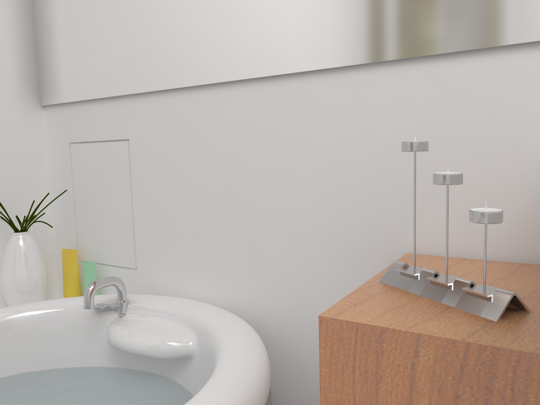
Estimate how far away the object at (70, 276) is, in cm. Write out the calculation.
Edges: (70, 249), (72, 296)
Real span ≈ 13.2 cm
Span in the image = √((72 - 70)² + (296 - 249)²) = 47 px
Focal length ≈ 470 px
Depth = focal length × real span / span in the image = 470 × 13.2 / 47 = 132.0 cm
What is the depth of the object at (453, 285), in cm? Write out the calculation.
Edges: (426, 140), (426, 298)
Real span ≈ 19.3 cm
Span in the image = 298 - 140 = 158 px
Depth = focal length × real span / span in the image = 470 × 19.3 / 158 = 57.4 cm
